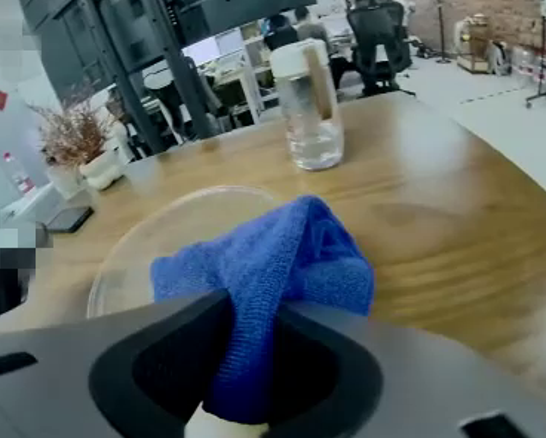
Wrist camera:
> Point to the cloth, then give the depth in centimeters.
(272, 266), 11.0 cm
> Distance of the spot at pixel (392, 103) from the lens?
39.9 cm
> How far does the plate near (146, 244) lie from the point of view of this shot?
26.8 cm
